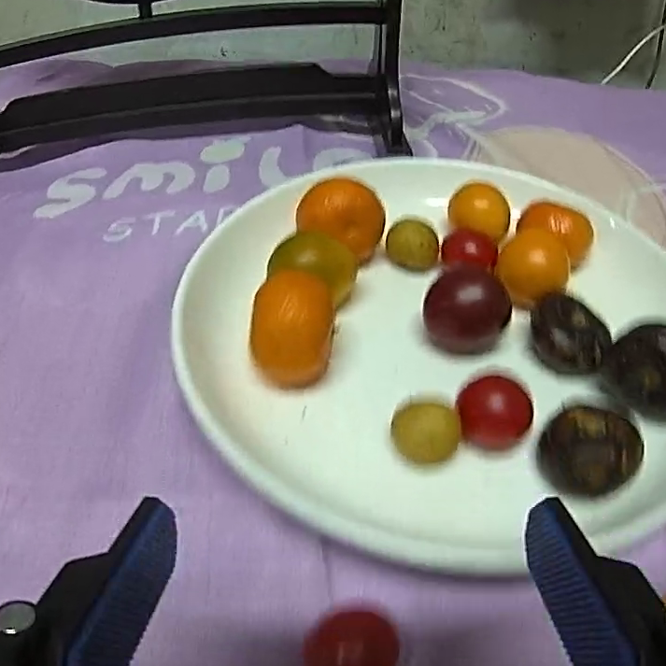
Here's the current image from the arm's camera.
The horizontal direction the orange fruit seen at x=293, y=302 must move in the image to reach the red tomato seen at x=496, y=411 is right.
In image terms, the vertical direction the orange fruit seen at x=293, y=302 must move to reach the red tomato seen at x=496, y=411 is down.
In this shot, the vertical image direction of the white plate seen at x=314, y=449 with respect to the orange fruit seen at x=293, y=302 is down.
direction to move the red tomato seen at x=496, y=411 to reach the white plate seen at x=314, y=449, left or right: left
